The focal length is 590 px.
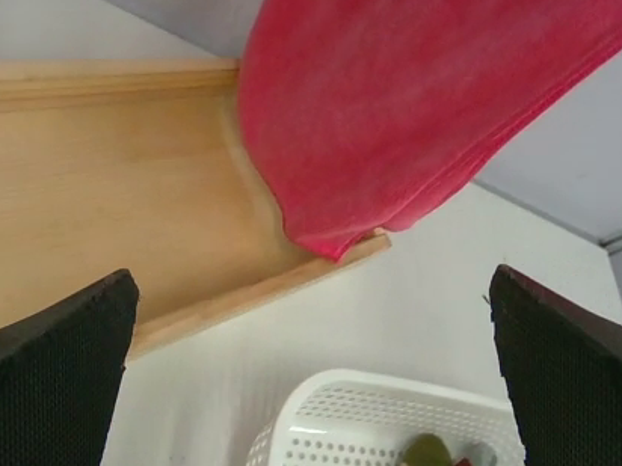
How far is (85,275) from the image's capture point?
1.485ft

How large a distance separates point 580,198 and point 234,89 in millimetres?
612

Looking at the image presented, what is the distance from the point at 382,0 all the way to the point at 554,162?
524 mm

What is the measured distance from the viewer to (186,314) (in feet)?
1.438

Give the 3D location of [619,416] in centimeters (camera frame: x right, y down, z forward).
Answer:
(4.4, 2.6, 8.5)

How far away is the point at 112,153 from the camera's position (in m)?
0.513

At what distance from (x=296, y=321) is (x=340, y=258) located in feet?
0.242

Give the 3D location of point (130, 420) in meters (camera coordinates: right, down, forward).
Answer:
(-0.131, 0.135, 0.434)

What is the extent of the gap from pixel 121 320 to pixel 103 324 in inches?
0.45

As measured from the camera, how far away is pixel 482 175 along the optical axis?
886 mm

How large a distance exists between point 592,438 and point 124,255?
0.432 meters

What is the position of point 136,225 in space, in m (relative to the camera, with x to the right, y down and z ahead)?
(-0.146, -0.007, 0.498)

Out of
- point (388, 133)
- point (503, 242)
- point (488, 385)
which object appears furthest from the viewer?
point (503, 242)

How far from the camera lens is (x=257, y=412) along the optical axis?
1.630ft

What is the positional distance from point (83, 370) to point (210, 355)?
385 millimetres

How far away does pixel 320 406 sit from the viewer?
19.41 inches

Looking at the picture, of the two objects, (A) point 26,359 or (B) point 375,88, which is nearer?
(A) point 26,359

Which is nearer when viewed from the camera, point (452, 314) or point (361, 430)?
point (361, 430)

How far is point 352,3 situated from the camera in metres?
0.460

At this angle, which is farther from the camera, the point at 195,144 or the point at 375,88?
the point at 195,144

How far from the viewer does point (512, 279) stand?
0.434ft

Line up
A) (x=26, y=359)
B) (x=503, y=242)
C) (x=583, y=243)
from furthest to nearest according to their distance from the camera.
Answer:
(x=583, y=243) > (x=503, y=242) > (x=26, y=359)

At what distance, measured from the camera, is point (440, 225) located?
76.3 cm
